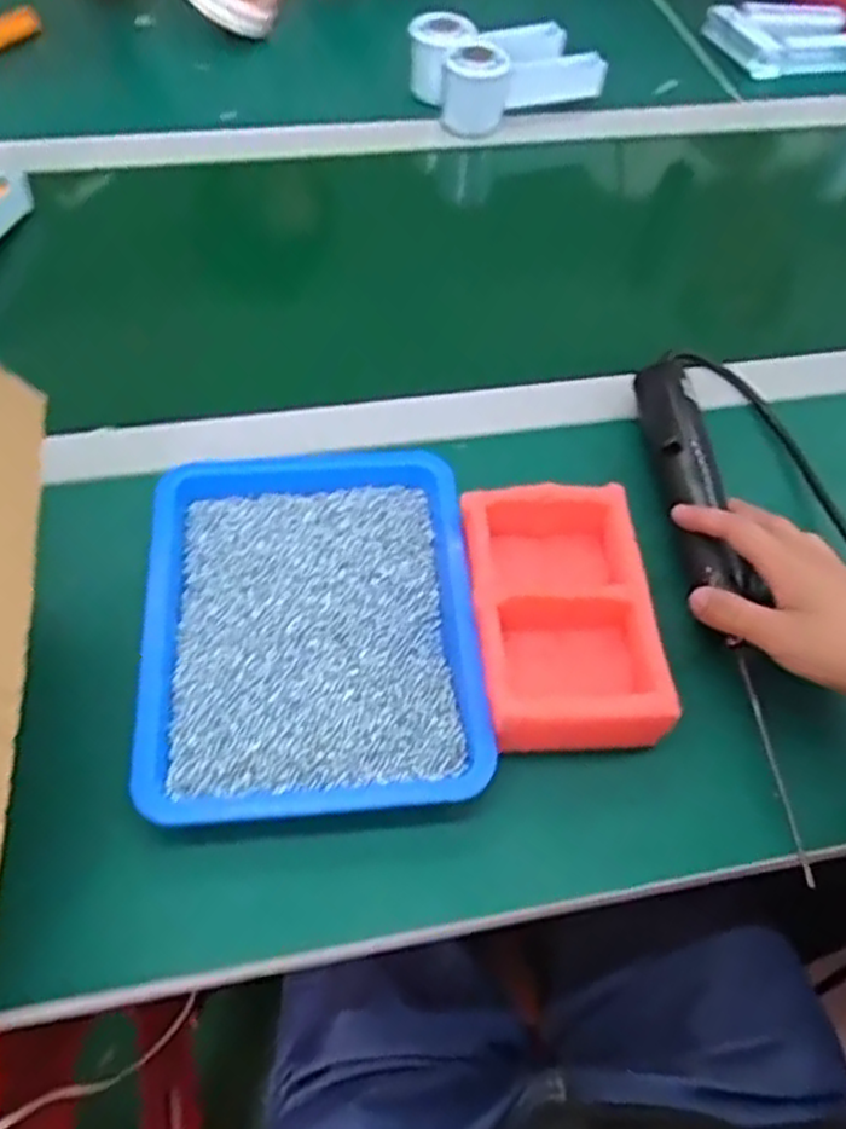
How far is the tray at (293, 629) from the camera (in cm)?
48.5
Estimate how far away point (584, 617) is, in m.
0.453
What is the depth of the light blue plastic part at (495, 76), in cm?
82.2
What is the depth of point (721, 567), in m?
0.484
